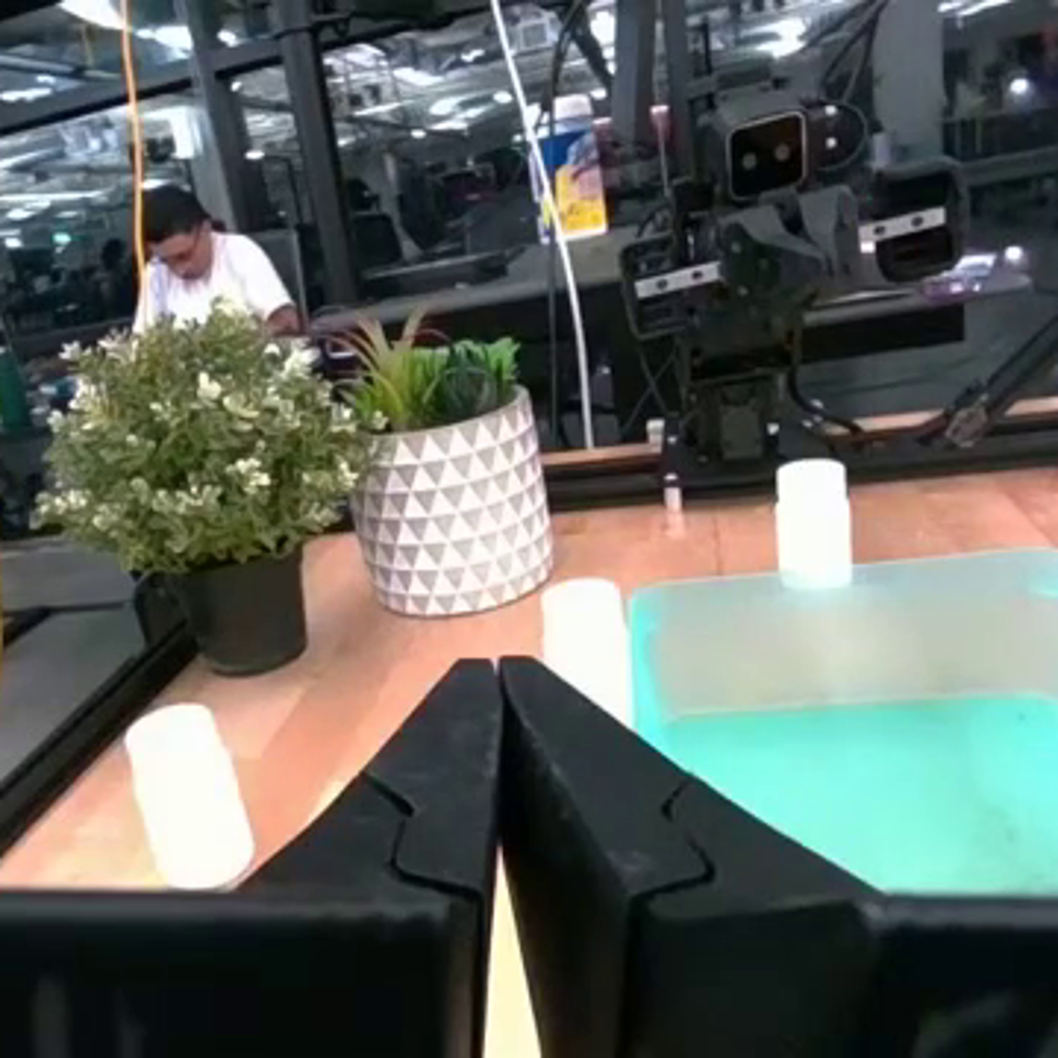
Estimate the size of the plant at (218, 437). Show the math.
Real span ≈ 17.1 cm
Edge pixels: (52, 482), (342, 405)
Span in the image = √((342 − 52)² + (482 − 405)²) = 300 px
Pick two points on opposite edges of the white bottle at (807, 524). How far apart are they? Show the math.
Real span ≈ 4.0 cm
Edge pixels: (777, 524), (850, 524)
Span in the image = 850 − 777 = 73 px
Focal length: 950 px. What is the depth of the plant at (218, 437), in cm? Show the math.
Depth = focal length × real span / span in the image = 950 × 17.1 / 300 = 54.2 cm
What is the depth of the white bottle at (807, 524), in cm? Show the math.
Depth = focal length × real span / span in the image = 950 × 4.0 / 73 = 52.1 cm
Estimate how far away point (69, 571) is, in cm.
390.8
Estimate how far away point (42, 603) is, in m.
3.622
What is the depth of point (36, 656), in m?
3.255
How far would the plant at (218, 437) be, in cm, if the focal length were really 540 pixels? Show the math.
Depth = focal length × real span / span in the image = 540 × 17.1 / 300 = 30.8 cm
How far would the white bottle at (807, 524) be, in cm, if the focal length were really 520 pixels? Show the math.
Depth = focal length × real span / span in the image = 520 × 4.0 / 73 = 28.5 cm
